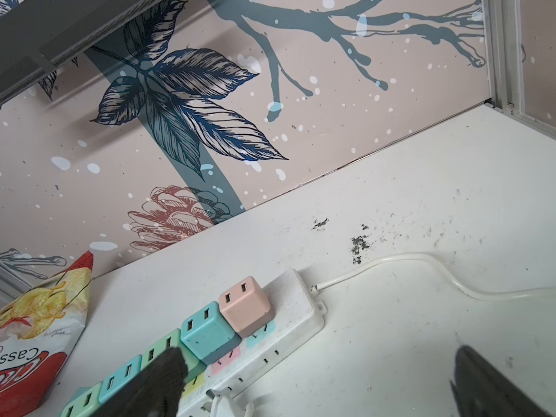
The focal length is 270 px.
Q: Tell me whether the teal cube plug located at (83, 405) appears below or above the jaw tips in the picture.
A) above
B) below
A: B
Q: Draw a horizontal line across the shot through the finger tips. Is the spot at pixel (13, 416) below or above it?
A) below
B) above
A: A
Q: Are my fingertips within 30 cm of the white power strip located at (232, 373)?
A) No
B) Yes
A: B
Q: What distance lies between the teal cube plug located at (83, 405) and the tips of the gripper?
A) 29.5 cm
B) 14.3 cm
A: A
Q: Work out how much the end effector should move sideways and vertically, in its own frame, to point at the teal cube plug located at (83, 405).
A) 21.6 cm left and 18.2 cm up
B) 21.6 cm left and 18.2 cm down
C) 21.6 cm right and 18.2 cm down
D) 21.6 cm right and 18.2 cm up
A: B
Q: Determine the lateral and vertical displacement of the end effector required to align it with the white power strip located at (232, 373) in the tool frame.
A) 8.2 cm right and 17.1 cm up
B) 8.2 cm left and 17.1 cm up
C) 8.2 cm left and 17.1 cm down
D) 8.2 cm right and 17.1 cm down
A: C
